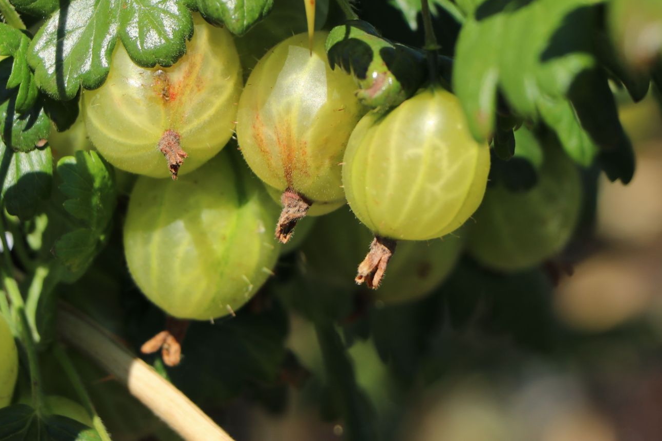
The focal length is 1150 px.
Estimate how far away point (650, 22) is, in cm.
10.0
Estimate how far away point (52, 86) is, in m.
0.142
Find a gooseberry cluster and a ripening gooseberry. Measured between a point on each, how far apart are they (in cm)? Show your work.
Gooseberry cluster: pixel (292, 163), depth ≈ 14.2 cm
Ripening gooseberry: pixel (299, 128), depth ≈ 14.0 cm
Offset across the image ≈ 0.4 cm
Depth offset = 14.2 - 14.0 = 0.2 cm
Total distance = √(offset across the image² + depth offset²) = √(0.4² + 0.2²) = 0.4 cm
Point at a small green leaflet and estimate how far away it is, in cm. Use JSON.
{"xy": [540, 67], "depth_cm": 11.3}
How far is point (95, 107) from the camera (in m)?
0.147
